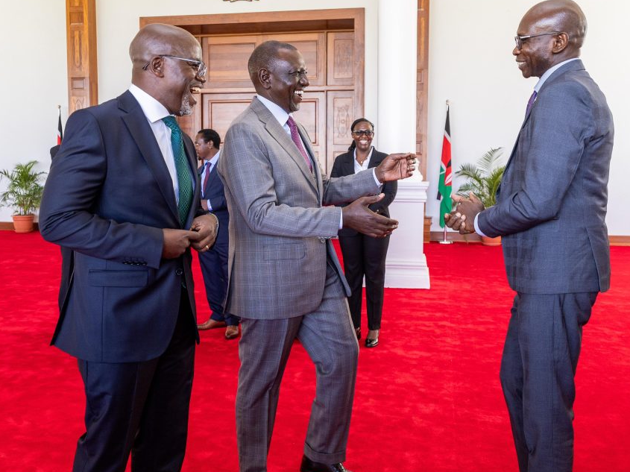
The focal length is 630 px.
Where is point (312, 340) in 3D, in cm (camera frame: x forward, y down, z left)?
(250, 41, 1)

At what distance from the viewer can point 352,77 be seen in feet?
34.0

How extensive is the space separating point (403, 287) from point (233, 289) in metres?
4.21

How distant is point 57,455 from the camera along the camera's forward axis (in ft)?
9.29

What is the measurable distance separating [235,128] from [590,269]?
130 centimetres

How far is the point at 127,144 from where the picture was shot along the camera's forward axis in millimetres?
1788

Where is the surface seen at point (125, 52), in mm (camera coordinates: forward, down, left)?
(10843, -3130, 3229)

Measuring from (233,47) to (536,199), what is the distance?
9549 mm

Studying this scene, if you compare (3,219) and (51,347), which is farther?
(3,219)

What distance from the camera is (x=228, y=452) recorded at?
287 cm

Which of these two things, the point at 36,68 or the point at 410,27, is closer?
the point at 410,27

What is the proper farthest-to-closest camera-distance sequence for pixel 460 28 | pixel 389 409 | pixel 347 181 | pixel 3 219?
pixel 3 219
pixel 460 28
pixel 389 409
pixel 347 181

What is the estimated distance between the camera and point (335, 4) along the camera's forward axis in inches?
395

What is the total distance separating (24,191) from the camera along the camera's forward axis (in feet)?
37.2

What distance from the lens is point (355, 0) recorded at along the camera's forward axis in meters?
9.97

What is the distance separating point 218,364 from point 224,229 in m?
1.22

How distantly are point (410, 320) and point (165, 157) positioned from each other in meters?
3.60

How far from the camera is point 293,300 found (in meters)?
2.36

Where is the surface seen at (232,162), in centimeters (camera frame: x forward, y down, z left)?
(229, -27, 30)

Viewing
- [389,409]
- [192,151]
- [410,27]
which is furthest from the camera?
[410,27]

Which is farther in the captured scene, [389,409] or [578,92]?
[389,409]

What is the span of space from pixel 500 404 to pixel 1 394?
108 inches

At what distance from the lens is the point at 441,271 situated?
741cm
